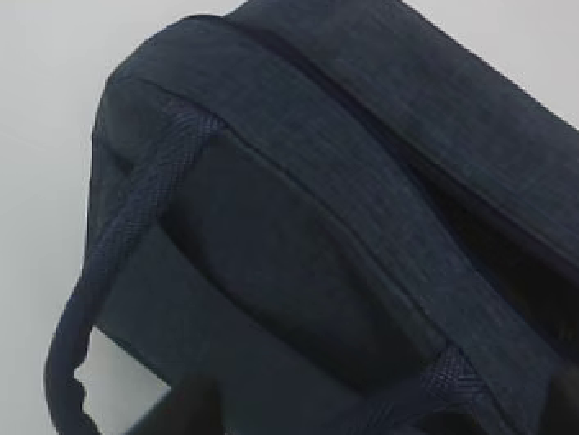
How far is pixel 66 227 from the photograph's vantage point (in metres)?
0.433

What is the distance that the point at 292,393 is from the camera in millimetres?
316

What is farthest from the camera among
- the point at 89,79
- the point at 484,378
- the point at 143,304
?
the point at 89,79

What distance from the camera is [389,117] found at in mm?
288

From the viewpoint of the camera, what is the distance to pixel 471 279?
0.254m

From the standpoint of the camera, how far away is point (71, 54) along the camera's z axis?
487mm

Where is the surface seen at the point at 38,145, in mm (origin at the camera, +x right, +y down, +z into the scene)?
(-135, -39, 454)

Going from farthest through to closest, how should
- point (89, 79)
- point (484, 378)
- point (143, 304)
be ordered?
point (89, 79) > point (143, 304) > point (484, 378)

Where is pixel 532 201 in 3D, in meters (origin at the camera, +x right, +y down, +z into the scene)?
(0.085, -0.006, 0.277)

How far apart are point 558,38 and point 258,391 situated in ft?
1.178

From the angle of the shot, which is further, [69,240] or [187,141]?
[69,240]

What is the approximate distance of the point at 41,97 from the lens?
470 mm

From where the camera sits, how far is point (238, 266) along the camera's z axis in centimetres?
28.8

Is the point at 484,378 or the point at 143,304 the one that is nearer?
the point at 484,378

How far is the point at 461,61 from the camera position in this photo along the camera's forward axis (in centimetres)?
29.5

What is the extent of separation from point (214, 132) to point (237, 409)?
0.158 meters

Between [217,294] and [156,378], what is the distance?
0.380 ft

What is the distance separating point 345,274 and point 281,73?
0.073 metres

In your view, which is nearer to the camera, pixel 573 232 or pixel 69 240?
pixel 573 232

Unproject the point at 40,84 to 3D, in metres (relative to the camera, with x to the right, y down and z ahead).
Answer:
(-0.140, -0.075, 0.474)

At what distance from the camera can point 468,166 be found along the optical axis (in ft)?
0.929

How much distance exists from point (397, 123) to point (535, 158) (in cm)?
5.1

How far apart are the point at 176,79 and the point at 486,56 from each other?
32.9cm
